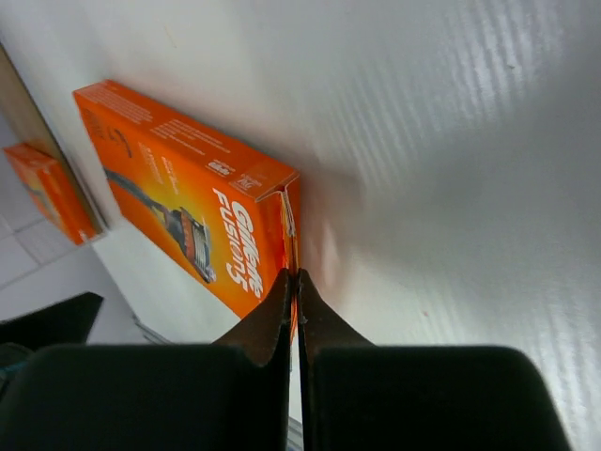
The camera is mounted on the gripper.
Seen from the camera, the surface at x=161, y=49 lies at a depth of 0.177 m.
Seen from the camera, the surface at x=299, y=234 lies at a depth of 0.172 m.
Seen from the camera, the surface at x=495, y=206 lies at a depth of 0.102 m.
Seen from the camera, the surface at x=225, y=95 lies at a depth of 0.161 m.
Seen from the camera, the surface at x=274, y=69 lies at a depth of 0.134 m.
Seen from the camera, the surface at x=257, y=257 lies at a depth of 0.154 m.
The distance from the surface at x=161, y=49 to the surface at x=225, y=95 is 0.048 m.
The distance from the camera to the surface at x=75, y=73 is 0.271 m.
